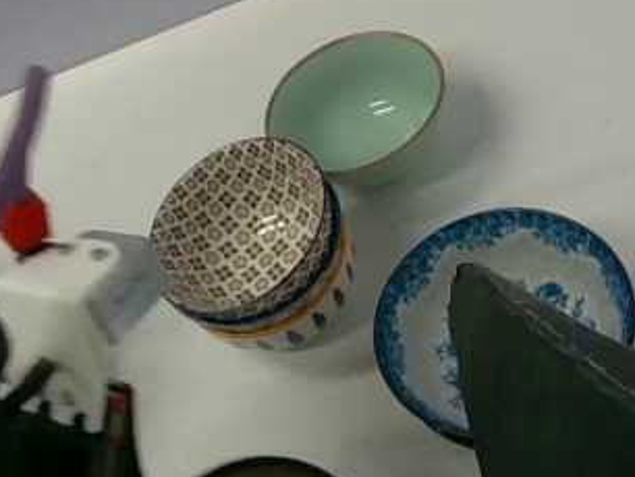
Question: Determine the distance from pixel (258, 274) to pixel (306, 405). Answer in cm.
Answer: 8.4 cm

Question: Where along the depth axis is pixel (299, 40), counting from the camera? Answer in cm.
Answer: 66.6 cm

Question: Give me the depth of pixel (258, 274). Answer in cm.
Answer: 47.1 cm

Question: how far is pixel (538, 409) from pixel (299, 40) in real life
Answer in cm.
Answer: 58.9 cm

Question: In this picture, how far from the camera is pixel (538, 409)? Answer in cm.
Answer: 10.8 cm

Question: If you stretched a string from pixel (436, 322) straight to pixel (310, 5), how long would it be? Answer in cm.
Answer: 35.5 cm

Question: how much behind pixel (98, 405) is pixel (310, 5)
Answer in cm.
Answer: 38.0 cm

